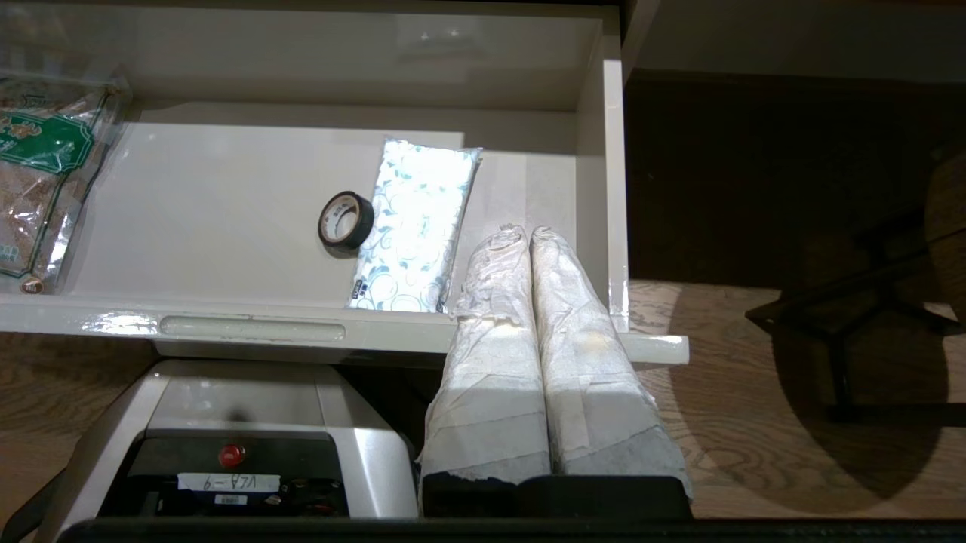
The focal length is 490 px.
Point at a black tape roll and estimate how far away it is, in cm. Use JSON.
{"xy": [347, 202], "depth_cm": 52.8}
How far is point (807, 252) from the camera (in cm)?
92.6
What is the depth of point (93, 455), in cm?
61.0
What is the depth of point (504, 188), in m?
0.551
